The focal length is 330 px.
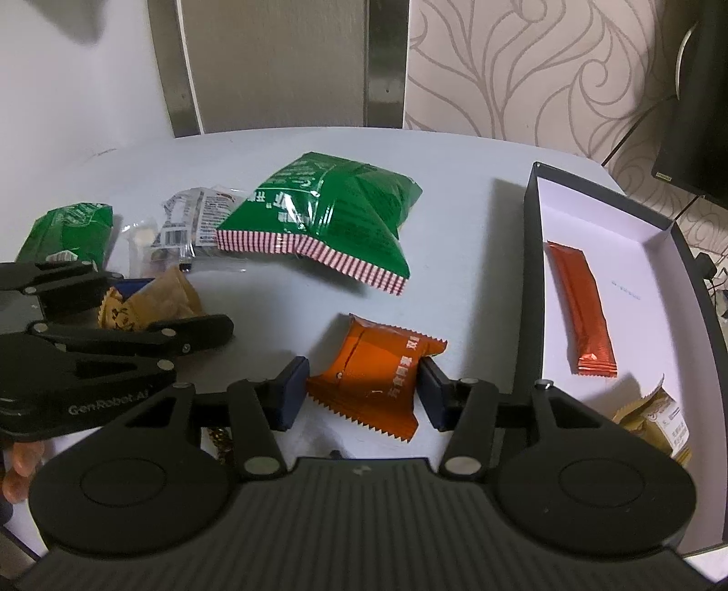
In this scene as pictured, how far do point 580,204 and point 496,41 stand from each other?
0.993ft

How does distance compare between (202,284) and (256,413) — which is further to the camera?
(202,284)

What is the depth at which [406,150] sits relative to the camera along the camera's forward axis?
35.0 cm

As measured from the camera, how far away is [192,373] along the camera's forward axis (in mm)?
174

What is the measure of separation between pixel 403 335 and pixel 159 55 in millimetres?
544

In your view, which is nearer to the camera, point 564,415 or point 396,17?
point 564,415

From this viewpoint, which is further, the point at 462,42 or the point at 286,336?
the point at 462,42

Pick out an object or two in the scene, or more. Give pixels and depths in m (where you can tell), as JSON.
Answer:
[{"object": "orange snack packet", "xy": [377, 368], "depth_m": 0.134}, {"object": "big green chip bag", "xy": [331, 218], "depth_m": 0.177}, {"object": "tan packet", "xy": [655, 418]}, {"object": "orange bar", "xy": [580, 304], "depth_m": 0.192}]

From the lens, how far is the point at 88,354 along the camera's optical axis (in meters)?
0.09

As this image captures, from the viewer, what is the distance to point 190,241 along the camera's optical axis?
21.2 cm

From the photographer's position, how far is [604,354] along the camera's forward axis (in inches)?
6.66

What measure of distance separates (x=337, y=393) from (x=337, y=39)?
439 mm

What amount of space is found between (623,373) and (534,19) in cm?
48.2

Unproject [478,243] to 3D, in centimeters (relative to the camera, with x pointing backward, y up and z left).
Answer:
(-25.0, 3.2, -8.9)

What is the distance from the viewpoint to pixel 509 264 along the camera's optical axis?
236 mm

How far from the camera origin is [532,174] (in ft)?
0.84

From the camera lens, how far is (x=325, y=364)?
7.19 inches

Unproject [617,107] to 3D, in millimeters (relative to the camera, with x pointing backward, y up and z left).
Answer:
(-397, 302, -434)
